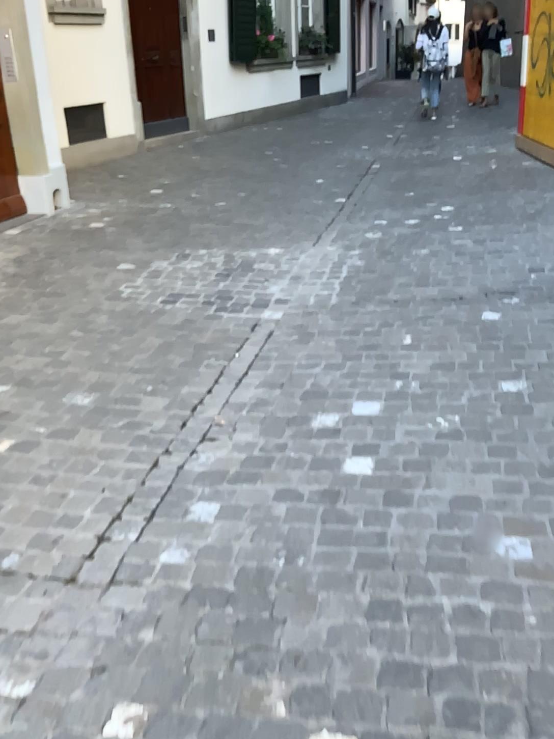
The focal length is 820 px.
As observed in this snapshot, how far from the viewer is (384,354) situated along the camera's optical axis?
3.53 m

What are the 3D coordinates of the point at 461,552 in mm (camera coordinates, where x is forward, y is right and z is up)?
(2133, 484, -481)

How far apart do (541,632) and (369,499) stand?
2.35 feet

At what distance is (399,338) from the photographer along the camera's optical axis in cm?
370

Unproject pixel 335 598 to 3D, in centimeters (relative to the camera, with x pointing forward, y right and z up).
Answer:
(200, 14, -56)

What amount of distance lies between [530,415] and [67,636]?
173cm

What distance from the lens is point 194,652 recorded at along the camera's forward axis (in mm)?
1856

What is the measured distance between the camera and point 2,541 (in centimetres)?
233

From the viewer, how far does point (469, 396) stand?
9.99 ft

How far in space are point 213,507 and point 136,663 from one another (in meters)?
0.69

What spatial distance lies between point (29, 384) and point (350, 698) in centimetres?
219

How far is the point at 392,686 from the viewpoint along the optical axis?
1702 millimetres

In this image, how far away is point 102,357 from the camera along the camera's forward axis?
3.67 metres

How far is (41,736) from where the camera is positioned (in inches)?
64.7

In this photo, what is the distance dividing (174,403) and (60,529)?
0.90 m

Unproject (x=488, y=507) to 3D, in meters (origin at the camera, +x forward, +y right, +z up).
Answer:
(2.33, 0.60, -0.39)

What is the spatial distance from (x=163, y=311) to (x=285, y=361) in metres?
0.98

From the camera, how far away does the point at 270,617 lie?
1951 millimetres
